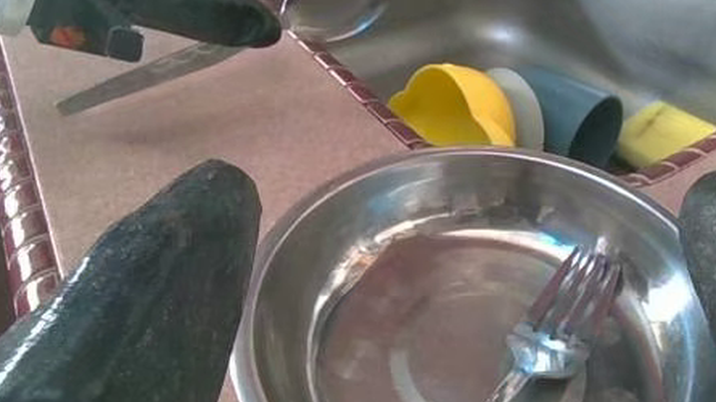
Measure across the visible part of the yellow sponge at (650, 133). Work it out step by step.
Real size ≈ 6.5 cm
Endpoints: (618, 150), (690, 114)
Size in the image = √((690 - 618)² + (150 - 114)²) = 80 px
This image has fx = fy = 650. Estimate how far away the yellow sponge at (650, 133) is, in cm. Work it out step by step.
Depth = focal length × real size / size in the image = 650 × 6.5 / 80 = 52.8 cm
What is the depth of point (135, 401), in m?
0.061
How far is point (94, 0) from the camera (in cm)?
26.3
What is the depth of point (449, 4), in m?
0.665
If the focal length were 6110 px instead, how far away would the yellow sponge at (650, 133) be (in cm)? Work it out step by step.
Depth = focal length × real size / size in the image = 6110 × 6.5 / 80 = 496.4 cm
